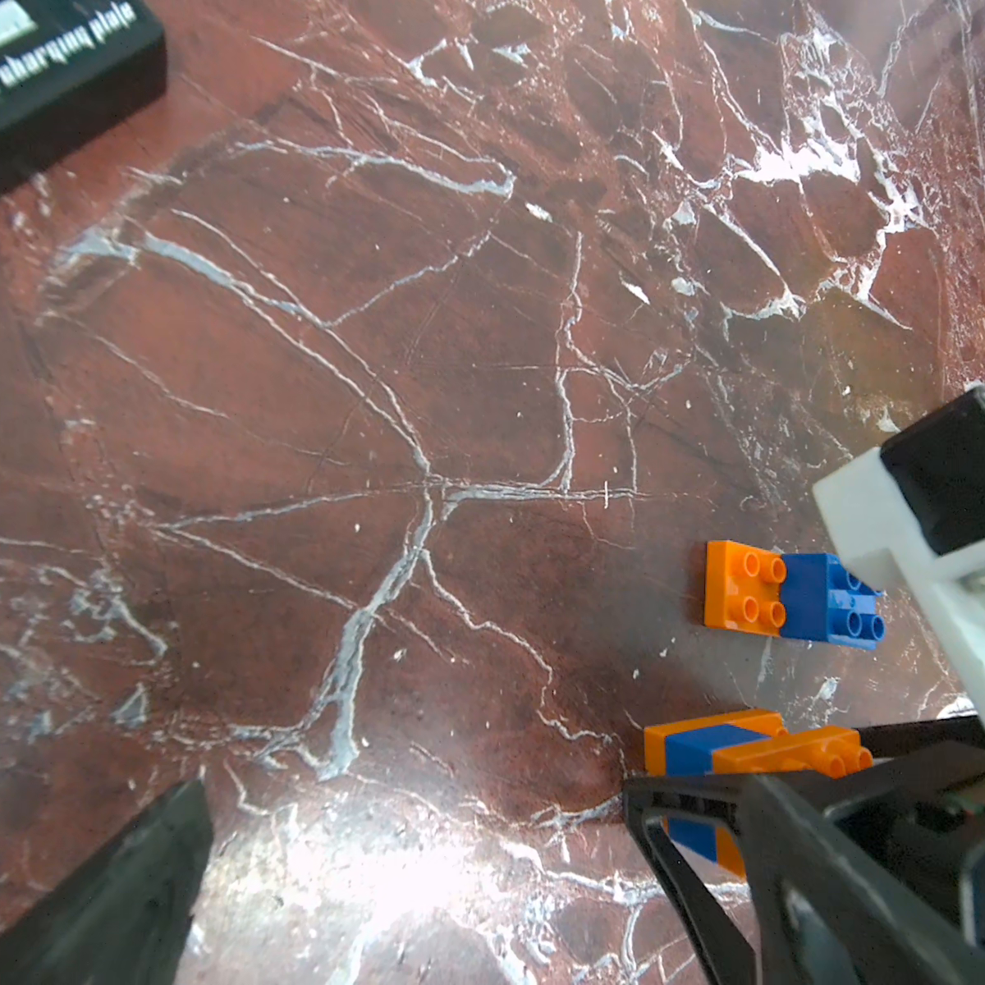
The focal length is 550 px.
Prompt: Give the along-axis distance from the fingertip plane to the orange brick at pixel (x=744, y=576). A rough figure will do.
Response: Still 11 centimeters.

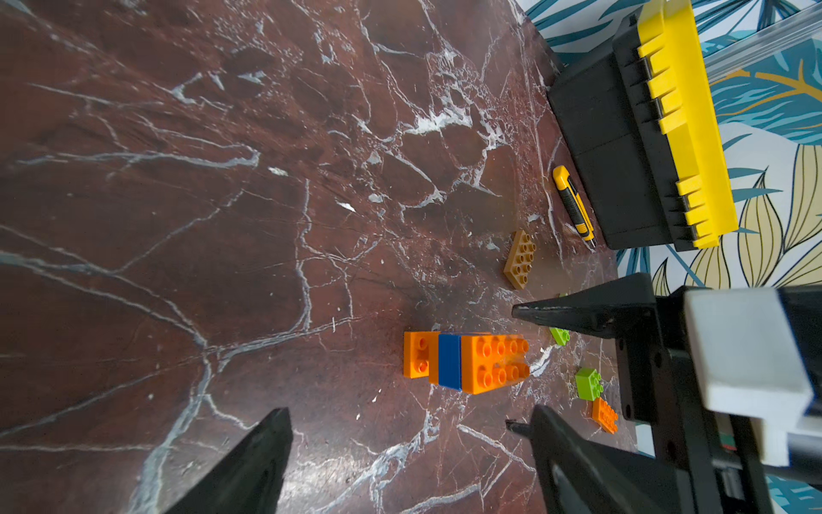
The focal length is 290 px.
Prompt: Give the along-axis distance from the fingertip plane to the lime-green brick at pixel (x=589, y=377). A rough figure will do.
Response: Still 22 centimeters.

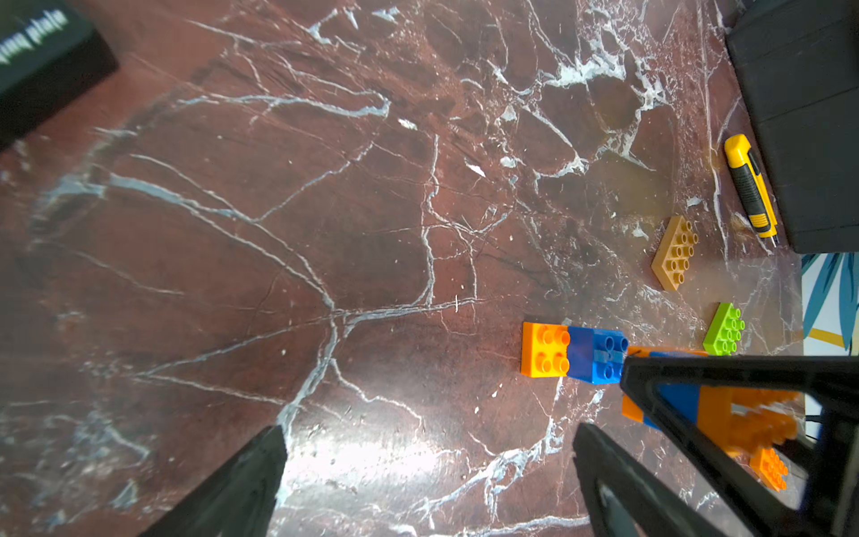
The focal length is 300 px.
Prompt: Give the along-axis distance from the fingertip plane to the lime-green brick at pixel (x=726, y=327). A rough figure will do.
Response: Still 19 centimeters.

